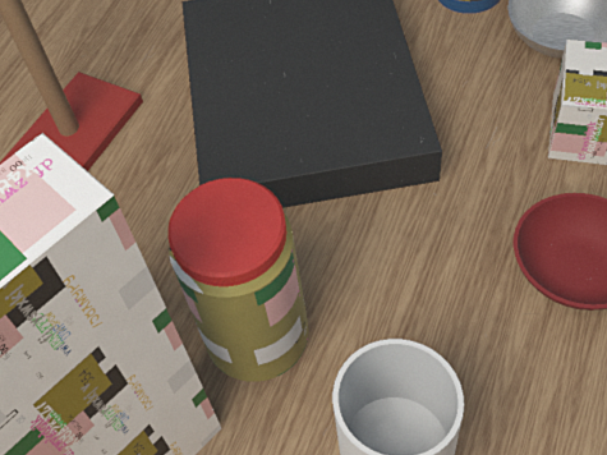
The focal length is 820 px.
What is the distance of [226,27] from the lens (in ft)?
2.44

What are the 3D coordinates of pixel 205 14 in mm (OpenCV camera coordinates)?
(-92, -198, 757)

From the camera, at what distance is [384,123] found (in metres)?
0.67

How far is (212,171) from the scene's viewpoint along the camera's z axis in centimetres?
65.5

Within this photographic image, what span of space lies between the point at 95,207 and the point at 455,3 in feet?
1.76

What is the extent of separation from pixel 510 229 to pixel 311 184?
15.8 cm

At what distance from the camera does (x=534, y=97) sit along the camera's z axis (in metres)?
0.72

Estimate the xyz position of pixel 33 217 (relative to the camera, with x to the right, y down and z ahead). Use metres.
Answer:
(-0.113, -0.004, 0.340)

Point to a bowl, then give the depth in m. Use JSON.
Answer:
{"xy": [584, 251], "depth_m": 0.633}

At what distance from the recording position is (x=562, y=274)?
624 millimetres

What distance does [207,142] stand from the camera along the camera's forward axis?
672 mm

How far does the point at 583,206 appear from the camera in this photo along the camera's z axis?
24.91 inches

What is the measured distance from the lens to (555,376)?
586 mm

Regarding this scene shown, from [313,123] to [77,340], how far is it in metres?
0.34

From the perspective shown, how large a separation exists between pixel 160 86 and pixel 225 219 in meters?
0.32
